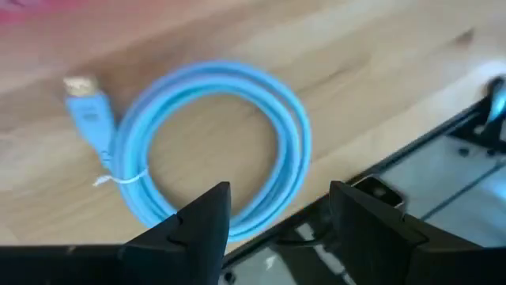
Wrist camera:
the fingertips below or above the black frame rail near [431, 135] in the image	below
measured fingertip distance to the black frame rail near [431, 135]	10.0 inches
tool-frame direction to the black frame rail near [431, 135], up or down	down
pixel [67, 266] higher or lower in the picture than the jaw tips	lower
